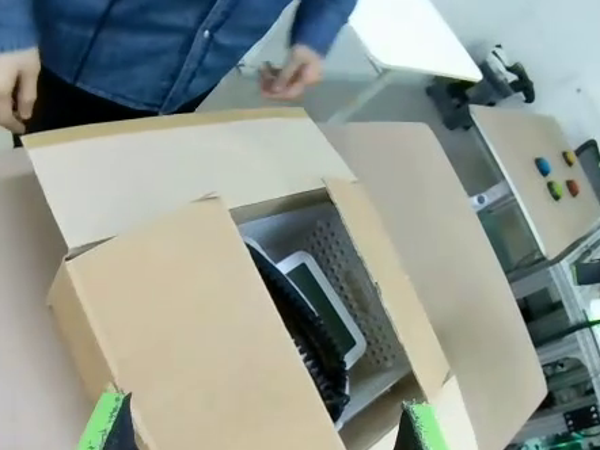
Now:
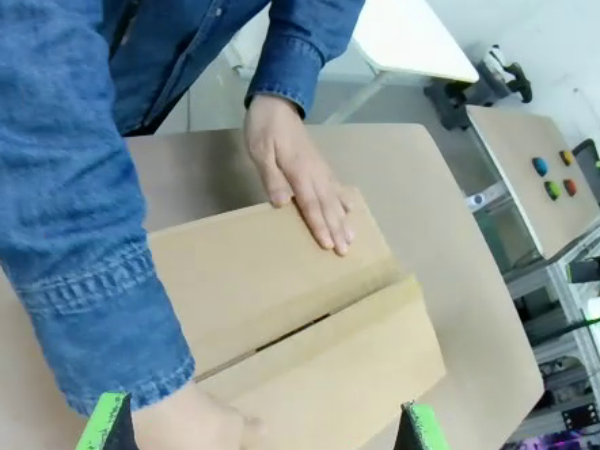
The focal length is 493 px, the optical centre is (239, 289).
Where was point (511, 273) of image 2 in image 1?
[513, 273]
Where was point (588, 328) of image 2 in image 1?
[590, 329]
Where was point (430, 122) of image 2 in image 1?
[433, 122]
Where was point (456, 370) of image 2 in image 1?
[460, 371]
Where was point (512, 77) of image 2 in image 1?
[514, 77]
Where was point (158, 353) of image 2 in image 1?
moved
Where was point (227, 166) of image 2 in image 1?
hidden
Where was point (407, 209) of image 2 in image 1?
[411, 208]
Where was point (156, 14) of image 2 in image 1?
moved
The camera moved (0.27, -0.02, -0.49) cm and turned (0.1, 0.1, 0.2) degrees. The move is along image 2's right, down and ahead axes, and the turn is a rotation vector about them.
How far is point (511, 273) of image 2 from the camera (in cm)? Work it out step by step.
In image 1: (513, 273)
Lens distortion: too large to triangulate
Depth by eye ≈ 165.8 cm
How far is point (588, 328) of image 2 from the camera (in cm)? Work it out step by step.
In image 1: (590, 329)
Lens distortion: too large to triangulate
Depth by eye ≈ 138.2 cm
